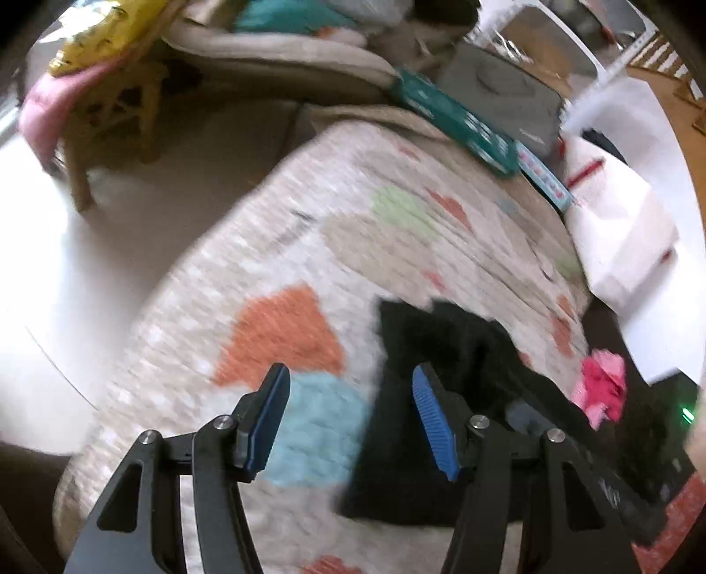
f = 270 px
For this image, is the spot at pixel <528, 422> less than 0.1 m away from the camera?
no
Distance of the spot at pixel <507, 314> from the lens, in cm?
Its depth is about 34.4 cm.
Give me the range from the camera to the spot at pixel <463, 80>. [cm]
About 54.7 cm from the camera.
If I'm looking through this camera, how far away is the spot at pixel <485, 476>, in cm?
Depth: 5.2 cm.
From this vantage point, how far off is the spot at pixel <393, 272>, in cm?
Roughly 25.8 cm.
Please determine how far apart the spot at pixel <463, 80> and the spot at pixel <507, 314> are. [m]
~0.690 m
